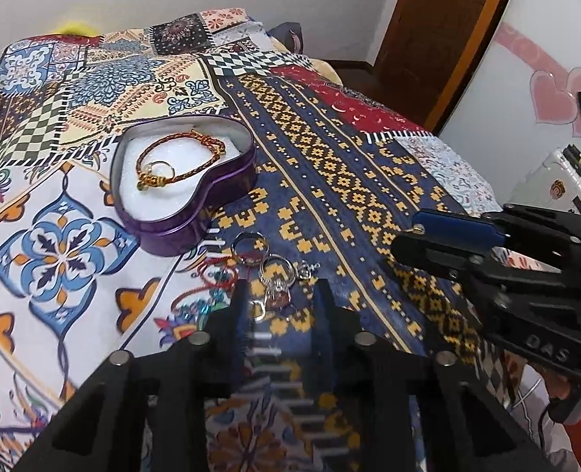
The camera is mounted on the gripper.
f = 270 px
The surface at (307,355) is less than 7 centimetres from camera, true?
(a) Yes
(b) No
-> (b)
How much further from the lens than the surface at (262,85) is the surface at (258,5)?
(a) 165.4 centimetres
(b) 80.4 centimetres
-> (b)
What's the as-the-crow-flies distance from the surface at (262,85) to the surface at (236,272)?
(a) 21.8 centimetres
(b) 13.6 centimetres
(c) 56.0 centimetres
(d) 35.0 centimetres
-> (a)
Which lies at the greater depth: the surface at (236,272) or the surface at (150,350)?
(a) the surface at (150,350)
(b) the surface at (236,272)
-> (b)
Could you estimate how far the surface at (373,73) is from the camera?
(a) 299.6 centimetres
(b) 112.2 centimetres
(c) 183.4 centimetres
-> (c)
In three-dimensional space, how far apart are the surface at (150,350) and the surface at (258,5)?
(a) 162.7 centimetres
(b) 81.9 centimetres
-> (a)
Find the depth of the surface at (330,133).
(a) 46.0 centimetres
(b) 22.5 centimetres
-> (b)
